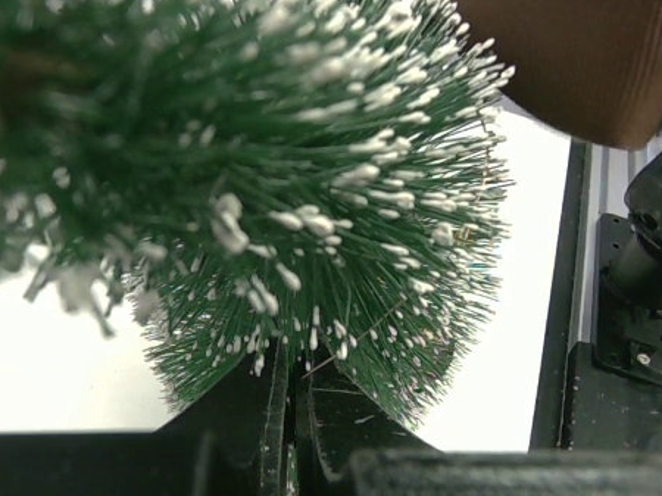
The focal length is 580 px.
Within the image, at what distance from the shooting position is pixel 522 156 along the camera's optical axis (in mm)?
673

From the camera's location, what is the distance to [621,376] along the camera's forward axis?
1.564ft

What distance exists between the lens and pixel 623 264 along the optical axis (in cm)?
51.8

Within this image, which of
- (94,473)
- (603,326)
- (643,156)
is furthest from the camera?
(643,156)

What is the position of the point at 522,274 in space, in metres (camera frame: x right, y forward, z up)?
(0.177, 0.545, -0.025)

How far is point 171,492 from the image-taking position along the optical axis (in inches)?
1.24

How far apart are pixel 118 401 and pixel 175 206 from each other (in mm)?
351

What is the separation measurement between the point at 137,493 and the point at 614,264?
56.7cm

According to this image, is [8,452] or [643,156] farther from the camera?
[643,156]

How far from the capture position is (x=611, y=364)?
18.73 inches

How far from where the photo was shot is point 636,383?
18.70 inches

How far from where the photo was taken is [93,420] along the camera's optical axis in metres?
0.378

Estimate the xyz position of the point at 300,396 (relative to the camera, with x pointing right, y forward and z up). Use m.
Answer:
(-0.005, 0.094, -0.024)

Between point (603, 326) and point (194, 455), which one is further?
point (603, 326)

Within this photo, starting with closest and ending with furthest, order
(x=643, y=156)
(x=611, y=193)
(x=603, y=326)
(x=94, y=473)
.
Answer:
(x=94, y=473) → (x=603, y=326) → (x=611, y=193) → (x=643, y=156)

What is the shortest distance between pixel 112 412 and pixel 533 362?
12.98 inches

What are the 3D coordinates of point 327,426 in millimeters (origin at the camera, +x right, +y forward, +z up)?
(-1, 79, -25)

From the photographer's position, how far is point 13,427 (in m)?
0.365

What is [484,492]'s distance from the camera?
32mm

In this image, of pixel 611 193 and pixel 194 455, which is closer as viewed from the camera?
pixel 194 455

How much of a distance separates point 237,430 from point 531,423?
0.410 metres

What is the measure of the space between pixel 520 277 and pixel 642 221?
111 mm
